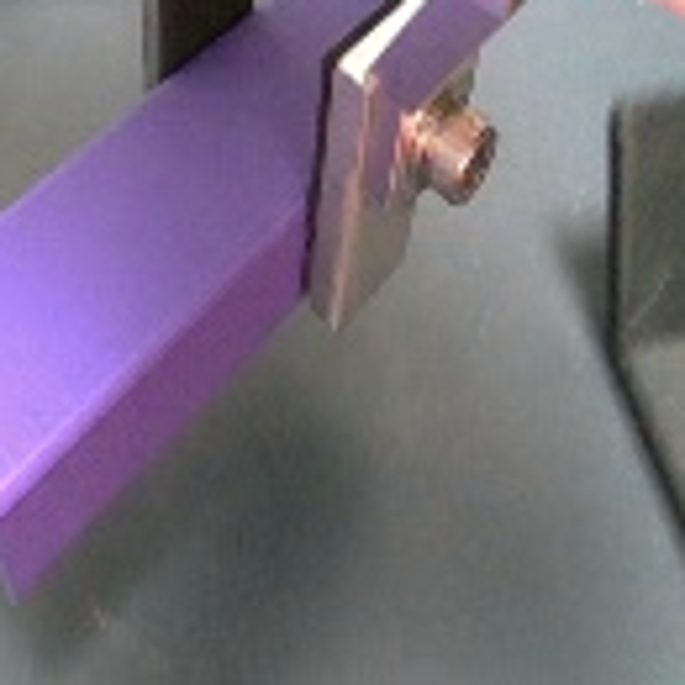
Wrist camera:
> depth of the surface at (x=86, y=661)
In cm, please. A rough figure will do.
15 centimeters
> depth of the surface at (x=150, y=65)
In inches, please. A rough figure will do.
7 inches
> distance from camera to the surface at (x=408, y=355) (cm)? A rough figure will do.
19 centimeters
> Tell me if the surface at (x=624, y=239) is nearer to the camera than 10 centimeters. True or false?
false
